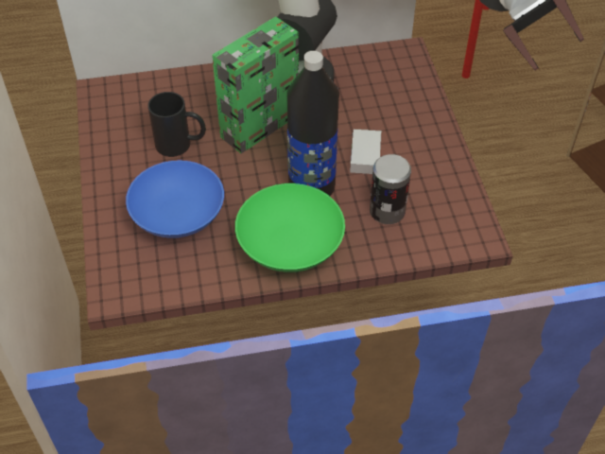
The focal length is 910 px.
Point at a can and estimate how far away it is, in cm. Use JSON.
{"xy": [389, 189], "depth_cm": 156.9}
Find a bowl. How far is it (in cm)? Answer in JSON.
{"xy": [175, 199], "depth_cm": 168.1}
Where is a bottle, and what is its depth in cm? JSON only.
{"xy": [313, 126], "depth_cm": 152.6}
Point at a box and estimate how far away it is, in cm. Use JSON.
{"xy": [255, 82], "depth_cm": 165.5}
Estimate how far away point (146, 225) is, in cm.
162.4
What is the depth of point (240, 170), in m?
1.731
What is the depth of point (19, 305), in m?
1.699
